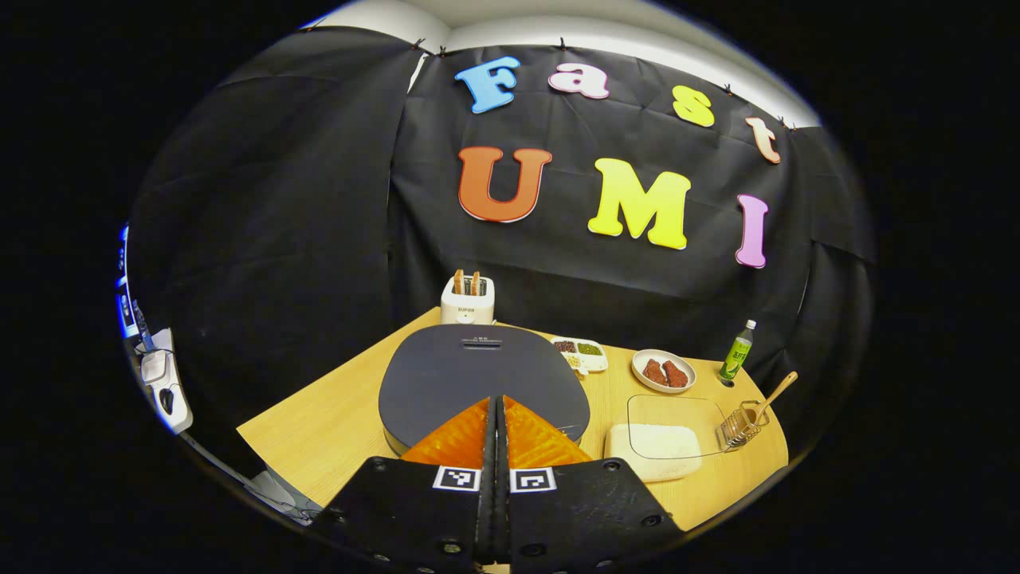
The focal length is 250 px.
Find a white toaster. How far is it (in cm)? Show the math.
Location: (468, 300)
Opposite edges: (441, 296), (494, 297)
Size in pixels = sqrt((494 - 441)^2 + (297 - 296)^2) = 53 px
Physical size: about 11.9 cm
Distance from the camera = focal length * physical size / size in pixels = 250 * 11.9 / 53 = 56.1 cm
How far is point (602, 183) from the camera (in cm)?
67.7
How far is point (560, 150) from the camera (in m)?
0.677
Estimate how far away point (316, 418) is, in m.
0.270
